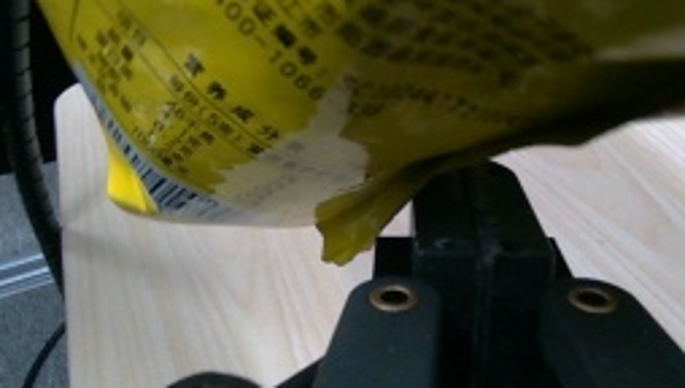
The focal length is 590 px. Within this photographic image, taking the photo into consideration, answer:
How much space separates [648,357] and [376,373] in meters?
0.028

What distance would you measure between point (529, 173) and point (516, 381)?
0.224 metres

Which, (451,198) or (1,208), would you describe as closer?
(451,198)

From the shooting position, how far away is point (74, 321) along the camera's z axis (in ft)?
0.818

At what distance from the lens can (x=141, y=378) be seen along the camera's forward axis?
0.228m

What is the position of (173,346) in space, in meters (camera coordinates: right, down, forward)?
(-0.064, 0.058, 0.237)

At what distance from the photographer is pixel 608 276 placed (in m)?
0.239

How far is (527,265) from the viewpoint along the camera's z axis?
0.243ft

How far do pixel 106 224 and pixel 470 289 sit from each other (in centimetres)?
24.7

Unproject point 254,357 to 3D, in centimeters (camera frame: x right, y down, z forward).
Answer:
(-3.2, 6.1, 22.9)

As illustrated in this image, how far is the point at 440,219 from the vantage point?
8.4 centimetres

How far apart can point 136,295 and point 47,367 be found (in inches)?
34.03

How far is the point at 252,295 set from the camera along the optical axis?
0.250 metres

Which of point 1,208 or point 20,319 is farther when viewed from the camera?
point 1,208

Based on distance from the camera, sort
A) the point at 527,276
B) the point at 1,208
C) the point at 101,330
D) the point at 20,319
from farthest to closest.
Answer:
1. the point at 1,208
2. the point at 20,319
3. the point at 101,330
4. the point at 527,276

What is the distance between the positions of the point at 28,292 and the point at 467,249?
120.4cm

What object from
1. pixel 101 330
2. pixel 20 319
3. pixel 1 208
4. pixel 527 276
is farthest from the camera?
pixel 1 208

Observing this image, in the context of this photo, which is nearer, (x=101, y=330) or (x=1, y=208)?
(x=101, y=330)

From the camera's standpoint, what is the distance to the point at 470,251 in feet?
0.251

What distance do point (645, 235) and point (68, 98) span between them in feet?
1.102

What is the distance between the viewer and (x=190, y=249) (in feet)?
0.893

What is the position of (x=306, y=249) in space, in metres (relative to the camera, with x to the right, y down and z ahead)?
(-0.015, 0.024, 0.265)

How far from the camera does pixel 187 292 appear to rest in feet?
0.835
